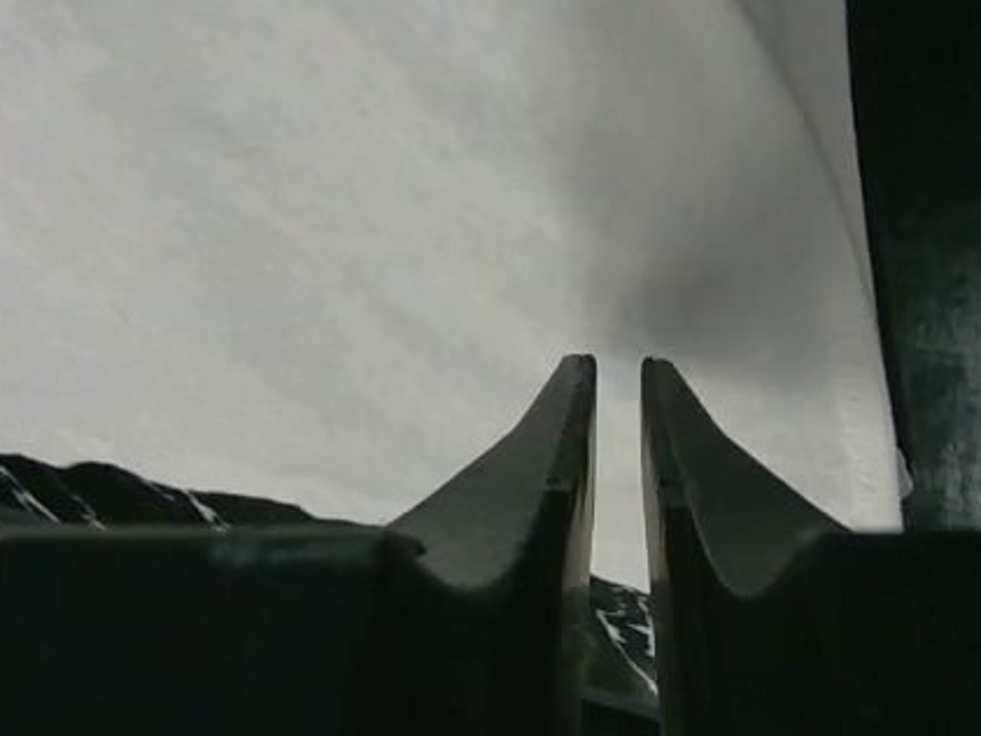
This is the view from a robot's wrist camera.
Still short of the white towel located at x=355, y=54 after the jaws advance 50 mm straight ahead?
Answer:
Nope
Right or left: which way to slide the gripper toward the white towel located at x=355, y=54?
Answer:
left
